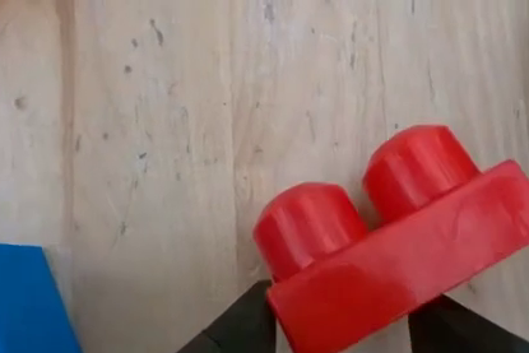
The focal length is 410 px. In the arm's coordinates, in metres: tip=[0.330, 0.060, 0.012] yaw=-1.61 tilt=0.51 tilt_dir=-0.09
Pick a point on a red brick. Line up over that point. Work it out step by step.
Red brick: pixel (411, 258)
Going straight down, the gripper lands at: (349, 298)
Error right in the picture ≈ 0.009 m
Error up in the picture ≈ 0.008 m
Picture right, in the arm's axes = (cos(yaw), sin(yaw)) = (cos(-1.61), sin(-1.61)) = (-0.039, -0.999)
Picture up, in the arm's axes = (-sin(yaw), cos(yaw)) = (0.999, -0.039)
Move = error right · picture right + error up · picture up = 0.009 · (-0.039, -0.999) + 0.008 · (0.999, -0.039) = (0.008, -0.009) m
Goal = tip + move = (0.330, 0.060) + (0.008, -0.009) = (0.338, 0.051) m
Length of the move = √(0.008² + (-0.009)²) = 0.012 m
Lined up before moving (within 0.02 m)? 0.012 < 0.02, so yes
